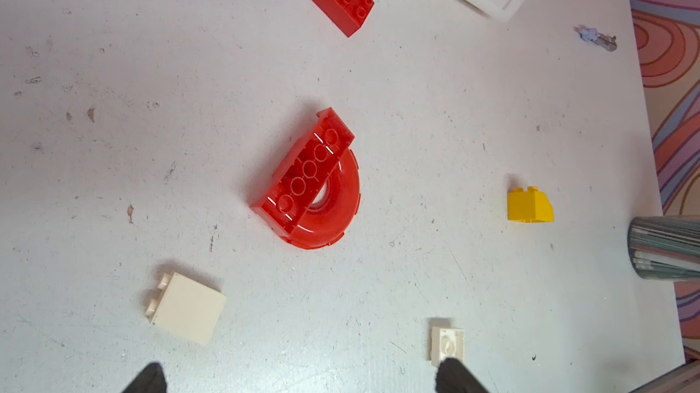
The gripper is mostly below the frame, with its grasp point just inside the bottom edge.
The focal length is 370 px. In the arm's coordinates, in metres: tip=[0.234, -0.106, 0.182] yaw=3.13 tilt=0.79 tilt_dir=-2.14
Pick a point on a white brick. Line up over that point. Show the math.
White brick: pixel (188, 316)
Spot straight below the gripper: (178, 305)
Offset right in the picture ~ 0.006 m
Offset up in the picture ~ -0.006 m
Picture right, in the arm's axes = (cos(yaw), sin(yaw)) = (cos(3.13), sin(3.13)) = (-1.000, 0.012)
Picture up, in the arm's axes = (-sin(yaw), cos(yaw)) = (-0.012, -1.000)
Move = offset right * picture right + offset up * picture up = 0.006 * (-1.000, 0.012) + (-0.006) * (-0.012, -1.000) = (-0.006, 0.006) m
New position = tip + move = (0.234, -0.106) + (-0.006, 0.006) = (0.228, -0.100) m
Length of the move = sqrt((-0.006)**2 + 0.006**2) = 0.008 m
Lined up already (within 0.02 m)? 0.008 < 0.02, so yes
